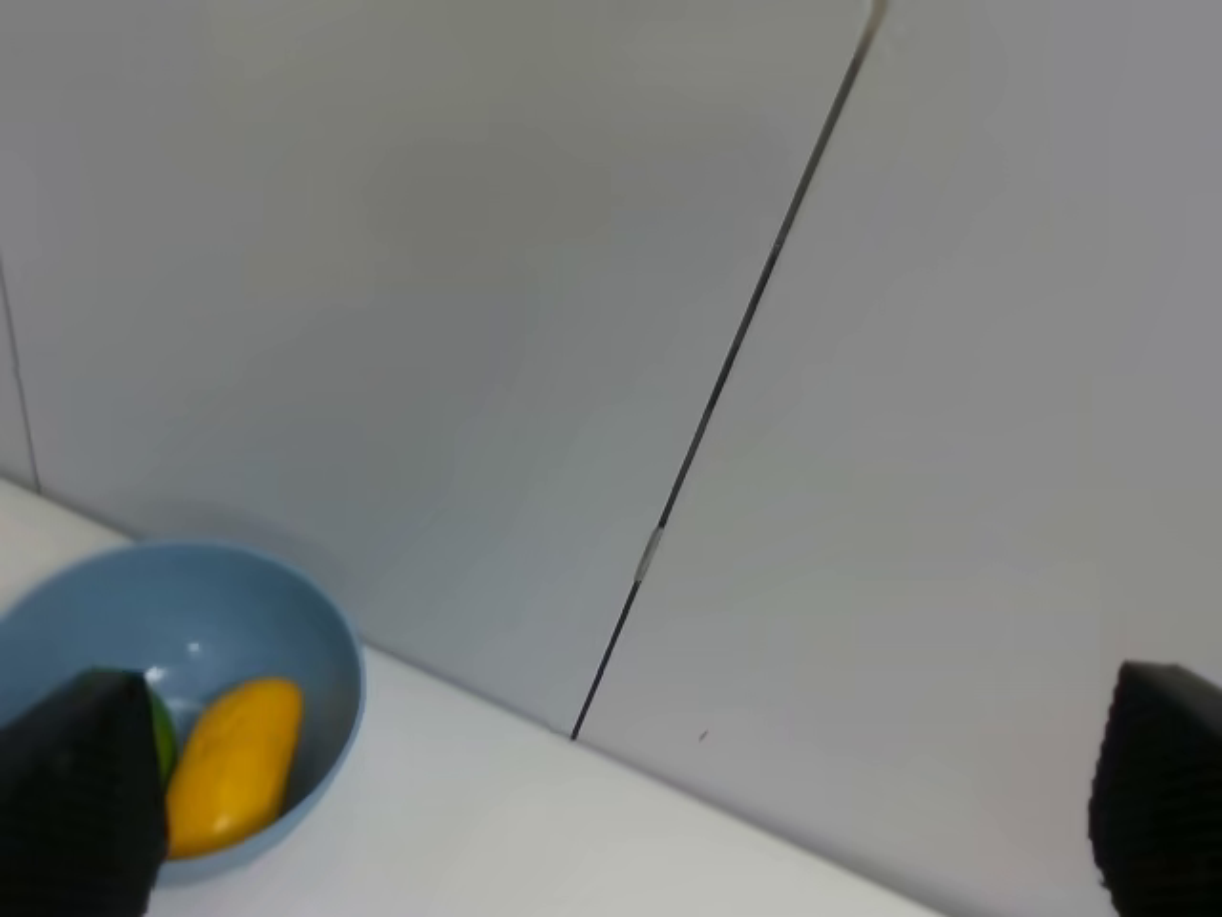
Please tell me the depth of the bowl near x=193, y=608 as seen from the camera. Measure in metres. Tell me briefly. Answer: Looking through the camera, the bowl near x=193, y=608 is about 0.691 metres away.
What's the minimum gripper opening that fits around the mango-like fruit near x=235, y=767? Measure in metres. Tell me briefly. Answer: The mango-like fruit near x=235, y=767 measures 0.056 metres across.
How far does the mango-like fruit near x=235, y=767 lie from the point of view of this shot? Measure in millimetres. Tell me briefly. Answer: The estimated depth of the mango-like fruit near x=235, y=767 from the camera is 610 millimetres.
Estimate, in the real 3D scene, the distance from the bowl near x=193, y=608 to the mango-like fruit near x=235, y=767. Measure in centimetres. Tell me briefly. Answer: The bowl near x=193, y=608 and the mango-like fruit near x=235, y=767 are 12.1 centimetres apart.
